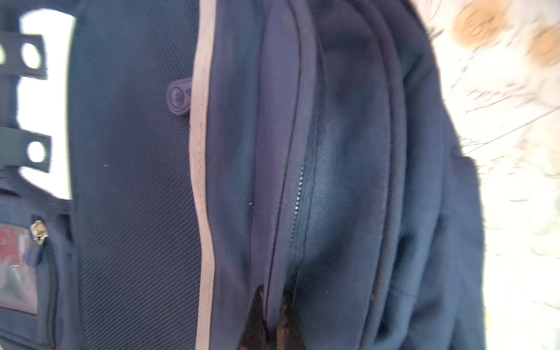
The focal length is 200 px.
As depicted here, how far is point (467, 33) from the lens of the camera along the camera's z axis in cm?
12.6

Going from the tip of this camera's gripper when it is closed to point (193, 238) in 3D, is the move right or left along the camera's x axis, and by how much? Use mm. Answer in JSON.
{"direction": "left", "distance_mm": 42}

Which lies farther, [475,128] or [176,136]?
[475,128]

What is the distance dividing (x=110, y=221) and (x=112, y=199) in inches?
0.51

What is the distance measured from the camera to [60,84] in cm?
12.8

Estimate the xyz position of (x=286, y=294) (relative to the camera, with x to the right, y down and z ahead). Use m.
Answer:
(0.006, 0.042, 0.079)

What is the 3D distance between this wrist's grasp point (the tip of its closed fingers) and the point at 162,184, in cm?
7.9

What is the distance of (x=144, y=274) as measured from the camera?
0.381 feet

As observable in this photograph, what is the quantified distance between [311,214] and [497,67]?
0.155 meters

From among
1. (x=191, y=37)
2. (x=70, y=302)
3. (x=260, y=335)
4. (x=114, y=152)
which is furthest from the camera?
(x=70, y=302)

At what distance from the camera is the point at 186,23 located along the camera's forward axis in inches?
3.67

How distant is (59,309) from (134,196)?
0.443ft

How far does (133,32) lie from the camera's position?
0.345ft

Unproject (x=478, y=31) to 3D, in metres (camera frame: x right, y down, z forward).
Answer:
(0.131, -0.090, 0.124)

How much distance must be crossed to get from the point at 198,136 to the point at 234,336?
0.095m

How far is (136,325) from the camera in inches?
4.84

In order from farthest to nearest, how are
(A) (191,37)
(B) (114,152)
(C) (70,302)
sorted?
(C) (70,302)
(B) (114,152)
(A) (191,37)

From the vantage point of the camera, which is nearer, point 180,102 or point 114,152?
point 180,102

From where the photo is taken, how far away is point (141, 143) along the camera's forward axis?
0.358ft

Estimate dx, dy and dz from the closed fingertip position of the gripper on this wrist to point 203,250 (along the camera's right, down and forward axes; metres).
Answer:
(-0.036, -0.017, 0.010)

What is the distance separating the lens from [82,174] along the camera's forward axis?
126 millimetres

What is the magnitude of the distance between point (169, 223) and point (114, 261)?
50mm

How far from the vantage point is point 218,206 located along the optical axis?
0.099 m

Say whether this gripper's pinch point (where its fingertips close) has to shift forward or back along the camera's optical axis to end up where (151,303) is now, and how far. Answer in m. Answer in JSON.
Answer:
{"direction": "forward", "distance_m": 0.023}

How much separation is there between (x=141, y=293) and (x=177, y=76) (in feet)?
0.389

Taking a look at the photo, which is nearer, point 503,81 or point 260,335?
point 260,335

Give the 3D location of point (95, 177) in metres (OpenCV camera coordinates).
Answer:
(-0.111, -0.004, 0.123)
